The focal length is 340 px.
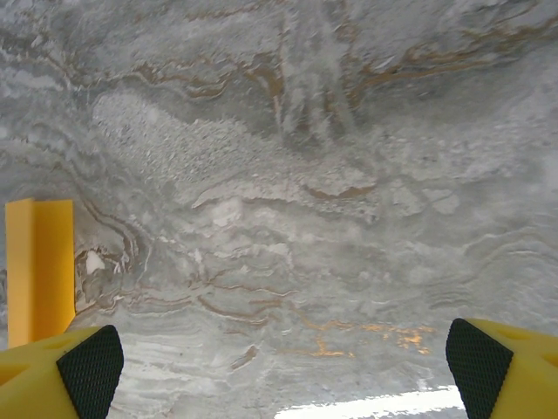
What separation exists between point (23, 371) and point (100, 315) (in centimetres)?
22.3

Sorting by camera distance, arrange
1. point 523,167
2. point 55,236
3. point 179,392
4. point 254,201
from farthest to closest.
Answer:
point 55,236 → point 179,392 → point 254,201 → point 523,167

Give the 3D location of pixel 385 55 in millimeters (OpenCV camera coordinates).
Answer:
(55, -80, 175)

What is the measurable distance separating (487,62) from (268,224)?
13.7cm

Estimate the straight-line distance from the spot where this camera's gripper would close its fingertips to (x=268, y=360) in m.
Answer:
0.13

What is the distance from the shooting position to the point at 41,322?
0.28 m

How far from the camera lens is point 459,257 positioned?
0.16 metres

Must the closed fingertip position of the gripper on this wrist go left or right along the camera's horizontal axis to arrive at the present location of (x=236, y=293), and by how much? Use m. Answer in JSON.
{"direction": "left", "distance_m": 0.028}

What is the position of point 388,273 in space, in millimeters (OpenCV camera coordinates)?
(56, 33, 176)

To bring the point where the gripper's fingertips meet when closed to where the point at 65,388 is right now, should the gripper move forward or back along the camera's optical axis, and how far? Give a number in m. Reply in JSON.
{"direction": "back", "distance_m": 0.021}

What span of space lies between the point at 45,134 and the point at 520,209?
1.148 feet

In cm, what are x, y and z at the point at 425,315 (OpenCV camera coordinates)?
(7.2, 5.3, 16.8)

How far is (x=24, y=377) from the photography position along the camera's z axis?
0.218ft

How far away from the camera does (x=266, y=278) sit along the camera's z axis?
20.6 centimetres

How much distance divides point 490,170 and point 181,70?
196 millimetres

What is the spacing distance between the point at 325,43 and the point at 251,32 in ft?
0.16

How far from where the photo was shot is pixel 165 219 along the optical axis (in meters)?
0.24

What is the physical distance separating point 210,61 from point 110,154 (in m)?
0.11

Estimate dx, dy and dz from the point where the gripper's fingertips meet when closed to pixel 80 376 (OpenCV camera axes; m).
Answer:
(-0.047, 0.003, -0.016)

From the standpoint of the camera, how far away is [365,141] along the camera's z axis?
0.18 metres

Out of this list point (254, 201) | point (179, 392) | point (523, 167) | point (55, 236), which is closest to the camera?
point (523, 167)

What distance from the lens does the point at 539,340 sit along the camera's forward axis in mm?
74

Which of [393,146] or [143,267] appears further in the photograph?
[143,267]

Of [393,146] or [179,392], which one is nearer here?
[393,146]

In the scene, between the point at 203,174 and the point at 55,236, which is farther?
the point at 55,236

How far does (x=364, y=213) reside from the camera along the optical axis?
181 millimetres

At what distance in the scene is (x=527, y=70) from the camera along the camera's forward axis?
15.0cm
